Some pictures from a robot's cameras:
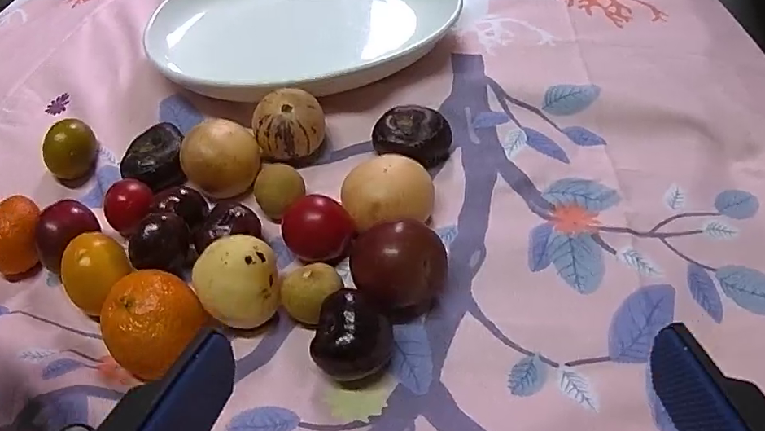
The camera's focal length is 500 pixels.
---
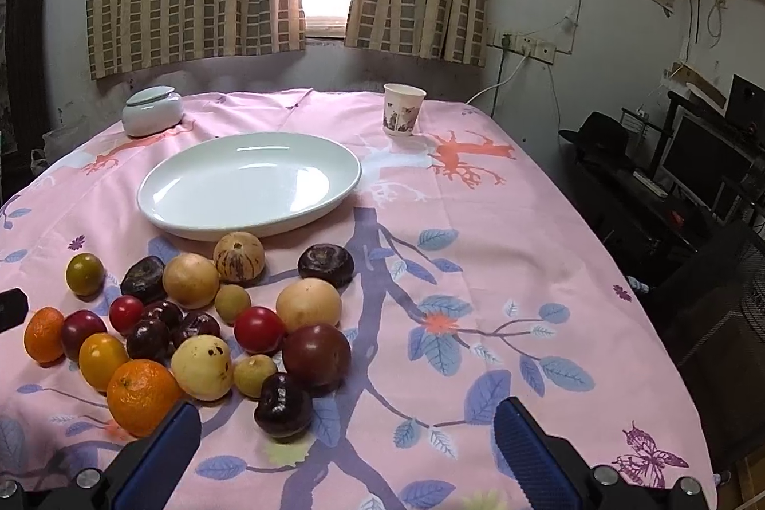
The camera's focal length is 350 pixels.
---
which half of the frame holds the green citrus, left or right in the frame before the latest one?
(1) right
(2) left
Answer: 2
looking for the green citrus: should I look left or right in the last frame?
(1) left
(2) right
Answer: 1
